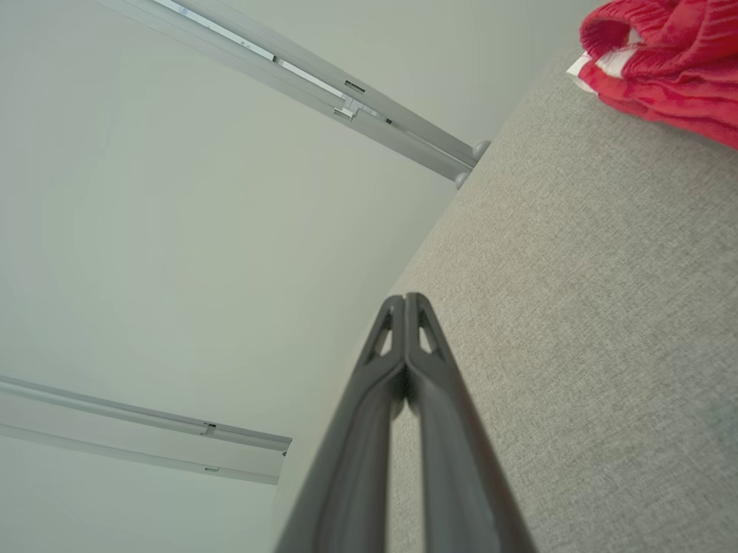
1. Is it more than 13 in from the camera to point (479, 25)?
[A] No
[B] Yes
[B]
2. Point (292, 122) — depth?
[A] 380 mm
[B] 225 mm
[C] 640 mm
[C]
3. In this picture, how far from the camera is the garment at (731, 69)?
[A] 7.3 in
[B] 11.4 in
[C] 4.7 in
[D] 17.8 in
[C]
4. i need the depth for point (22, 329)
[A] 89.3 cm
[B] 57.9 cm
[A]
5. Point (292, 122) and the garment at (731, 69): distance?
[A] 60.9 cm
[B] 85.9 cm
[A]
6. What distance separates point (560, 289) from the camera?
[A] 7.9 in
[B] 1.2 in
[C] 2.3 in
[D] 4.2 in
[A]
